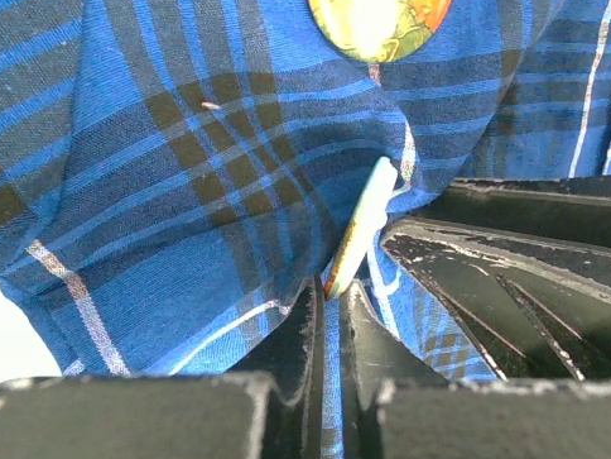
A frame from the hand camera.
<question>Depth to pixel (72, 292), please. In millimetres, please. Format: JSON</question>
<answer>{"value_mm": 131}</answer>
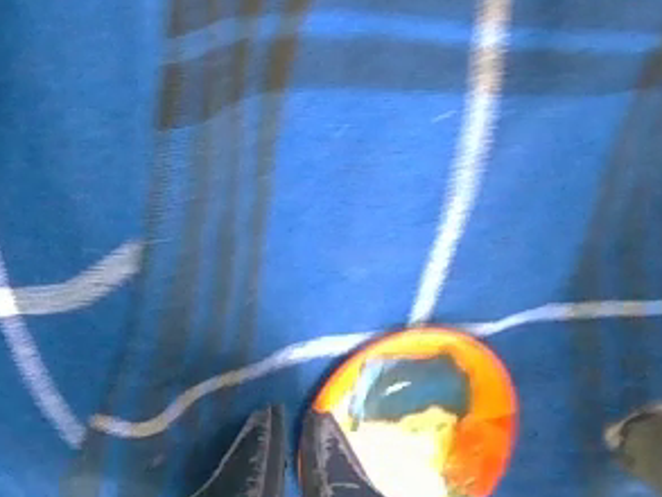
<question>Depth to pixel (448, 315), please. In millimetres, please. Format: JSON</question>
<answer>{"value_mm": 139}</answer>
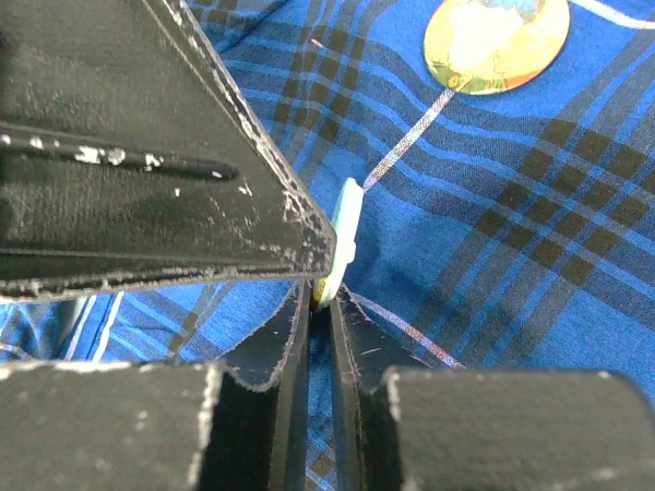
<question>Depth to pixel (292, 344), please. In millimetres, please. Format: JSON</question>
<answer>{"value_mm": 91}</answer>
